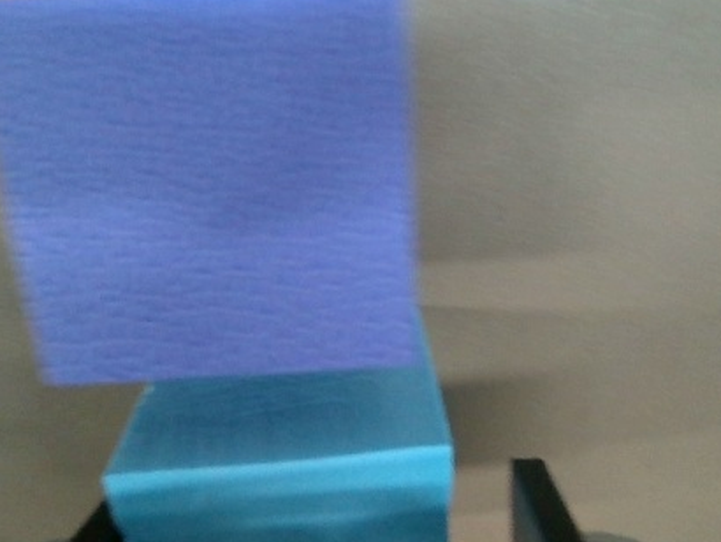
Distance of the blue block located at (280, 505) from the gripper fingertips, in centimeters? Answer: 5.1 cm.
